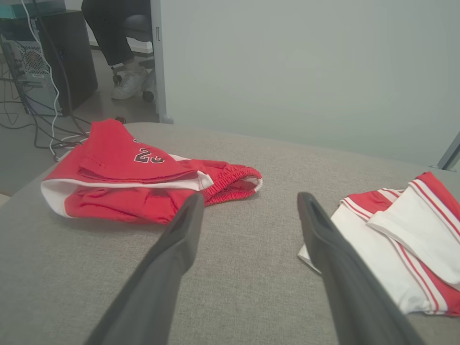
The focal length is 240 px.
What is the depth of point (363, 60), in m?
0.66
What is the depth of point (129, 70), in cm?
161.3
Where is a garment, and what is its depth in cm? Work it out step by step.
Pixel: (121, 182)
Edge pixels: (57, 165), (262, 181)
Span in the image = sqrt((262 - 57)^2 + (181 - 165)^2) = 206 px
Actual span ≈ 23.7 cm
Distance = focal length * actual span / span in the image = 240 * 23.7 / 206 = 27.6 cm
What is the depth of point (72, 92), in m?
1.24
